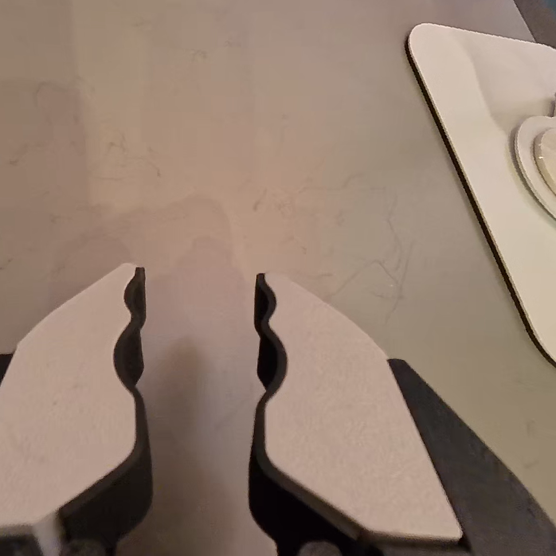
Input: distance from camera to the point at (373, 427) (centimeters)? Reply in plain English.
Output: From the viewpoint of this photo, the point at (373, 427) is 8.2 centimeters away.
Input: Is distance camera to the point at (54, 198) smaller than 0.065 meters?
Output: no
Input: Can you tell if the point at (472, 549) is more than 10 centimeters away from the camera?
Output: no
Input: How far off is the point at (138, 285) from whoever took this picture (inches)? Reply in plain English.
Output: The depth of the point at (138, 285) is 4.7 inches.
